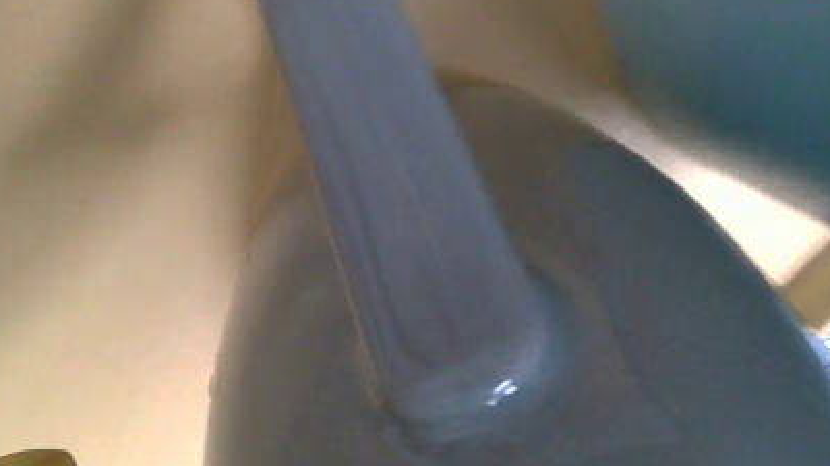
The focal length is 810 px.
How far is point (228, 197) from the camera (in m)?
0.143
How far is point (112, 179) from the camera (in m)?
0.139
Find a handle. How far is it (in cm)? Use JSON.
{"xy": [450, 311], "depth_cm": 6.6}
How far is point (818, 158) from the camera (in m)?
0.095
